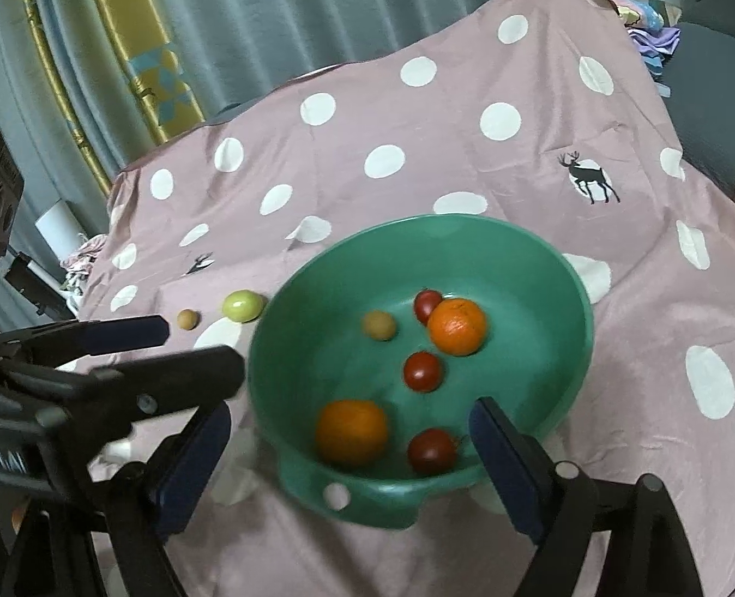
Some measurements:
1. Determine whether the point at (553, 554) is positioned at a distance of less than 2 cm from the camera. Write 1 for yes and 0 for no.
0
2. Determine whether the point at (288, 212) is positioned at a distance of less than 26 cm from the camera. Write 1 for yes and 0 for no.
0
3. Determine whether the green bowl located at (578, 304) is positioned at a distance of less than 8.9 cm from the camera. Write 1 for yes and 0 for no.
0
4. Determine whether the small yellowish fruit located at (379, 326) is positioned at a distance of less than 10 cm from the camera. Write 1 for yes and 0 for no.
0
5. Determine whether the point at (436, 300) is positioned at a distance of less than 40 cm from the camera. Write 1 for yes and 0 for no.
1
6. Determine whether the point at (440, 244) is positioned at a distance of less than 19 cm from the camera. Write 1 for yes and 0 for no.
0
